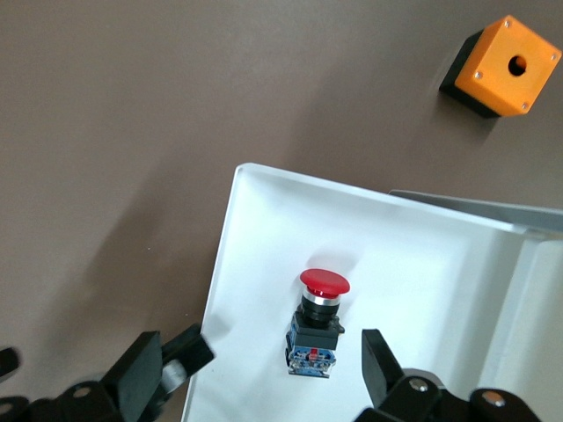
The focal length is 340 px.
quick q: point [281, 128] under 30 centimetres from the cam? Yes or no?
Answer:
No
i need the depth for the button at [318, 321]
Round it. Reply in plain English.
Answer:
Roughly 26 centimetres.
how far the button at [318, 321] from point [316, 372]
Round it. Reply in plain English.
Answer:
It comes to 4 centimetres.
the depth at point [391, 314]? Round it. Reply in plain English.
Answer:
Approximately 30 centimetres.
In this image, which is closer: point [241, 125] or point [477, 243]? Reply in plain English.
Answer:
Point [477, 243] is nearer the lens.
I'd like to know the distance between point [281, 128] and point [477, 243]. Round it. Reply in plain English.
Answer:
About 24 centimetres apart.
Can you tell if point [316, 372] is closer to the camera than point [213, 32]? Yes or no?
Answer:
Yes
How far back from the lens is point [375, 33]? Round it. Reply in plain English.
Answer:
About 40 centimetres from the camera.
